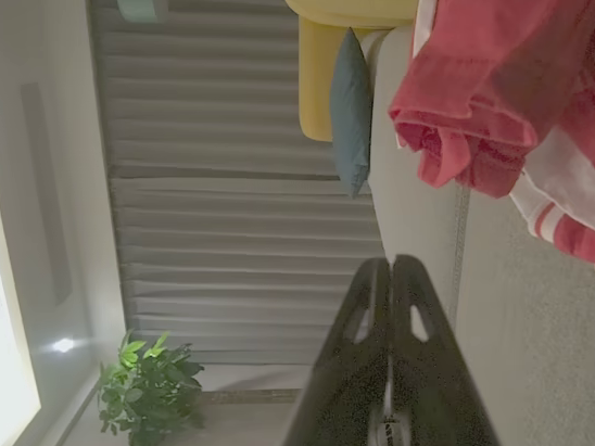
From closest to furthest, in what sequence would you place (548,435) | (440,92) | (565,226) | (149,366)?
(440,92)
(565,226)
(548,435)
(149,366)

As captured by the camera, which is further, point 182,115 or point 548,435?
point 182,115

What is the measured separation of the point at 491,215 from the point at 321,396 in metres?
0.301

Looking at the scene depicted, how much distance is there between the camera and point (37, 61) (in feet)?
12.278

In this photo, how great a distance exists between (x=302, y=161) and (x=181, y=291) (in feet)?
4.655

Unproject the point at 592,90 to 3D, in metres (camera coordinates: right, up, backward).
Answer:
(0.092, 0.042, -0.155)

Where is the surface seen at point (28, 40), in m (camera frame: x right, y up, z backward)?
(-1.658, 1.140, -3.641)

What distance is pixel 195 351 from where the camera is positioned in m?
4.518

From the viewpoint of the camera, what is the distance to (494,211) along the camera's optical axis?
34.0 centimetres

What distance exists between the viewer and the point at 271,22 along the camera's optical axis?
3.724m

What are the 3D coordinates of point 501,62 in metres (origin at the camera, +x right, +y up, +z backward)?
(0.049, 0.039, -0.124)

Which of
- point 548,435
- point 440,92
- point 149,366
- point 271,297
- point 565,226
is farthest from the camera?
point 271,297

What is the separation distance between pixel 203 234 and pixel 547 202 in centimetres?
411.6

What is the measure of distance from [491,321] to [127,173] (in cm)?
406.8

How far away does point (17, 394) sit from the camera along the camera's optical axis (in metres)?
3.561

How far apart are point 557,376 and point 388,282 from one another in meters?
0.187

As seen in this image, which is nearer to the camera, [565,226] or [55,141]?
[565,226]

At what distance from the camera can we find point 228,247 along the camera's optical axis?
13.986 ft

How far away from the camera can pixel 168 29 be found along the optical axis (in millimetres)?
3812

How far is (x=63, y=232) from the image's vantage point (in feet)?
13.622

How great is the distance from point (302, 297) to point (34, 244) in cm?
187.6

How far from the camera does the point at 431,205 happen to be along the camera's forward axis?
722 millimetres
